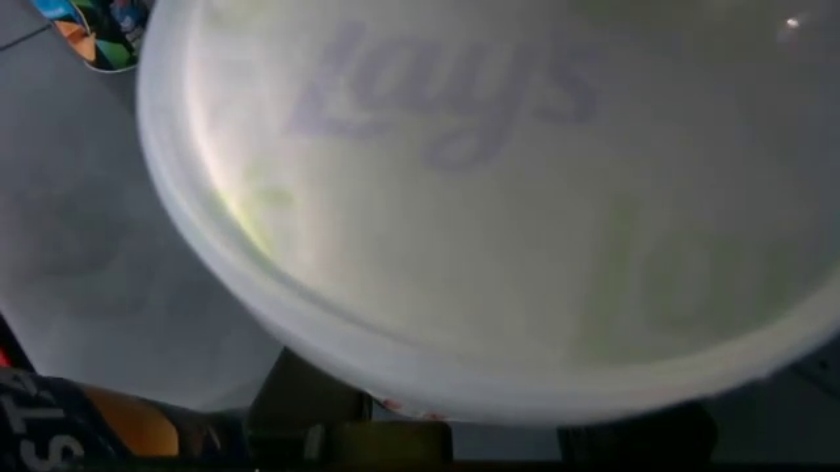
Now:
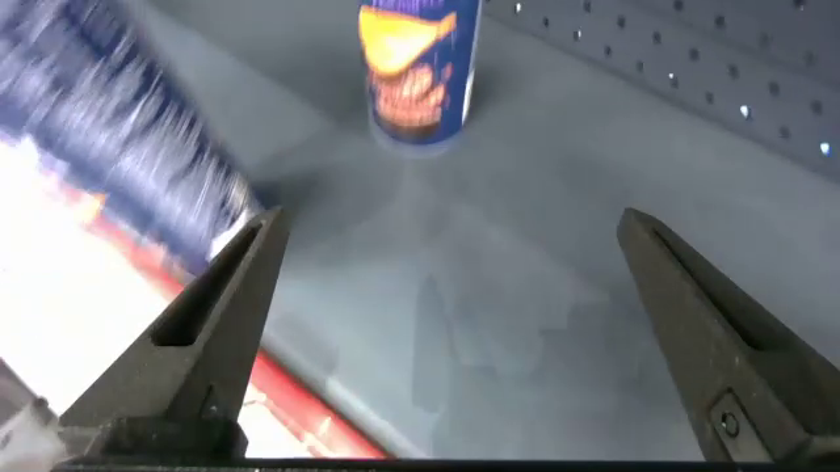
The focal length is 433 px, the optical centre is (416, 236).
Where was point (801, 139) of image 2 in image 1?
out of view
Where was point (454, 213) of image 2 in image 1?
out of view
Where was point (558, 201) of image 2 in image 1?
out of view
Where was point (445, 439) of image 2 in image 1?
out of view
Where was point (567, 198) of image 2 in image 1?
out of view
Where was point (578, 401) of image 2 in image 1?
out of view
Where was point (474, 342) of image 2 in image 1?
out of view
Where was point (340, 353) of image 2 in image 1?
out of view
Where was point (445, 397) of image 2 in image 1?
out of view
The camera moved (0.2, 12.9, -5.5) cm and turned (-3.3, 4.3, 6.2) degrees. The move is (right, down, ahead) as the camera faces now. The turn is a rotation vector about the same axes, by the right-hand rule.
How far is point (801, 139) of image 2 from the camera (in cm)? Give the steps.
Match in image 1: out of view, so can't triangulate
Depth: about 27.4 cm
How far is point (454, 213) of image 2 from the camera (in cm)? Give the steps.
Match in image 1: out of view, so can't triangulate
Depth: about 26.4 cm
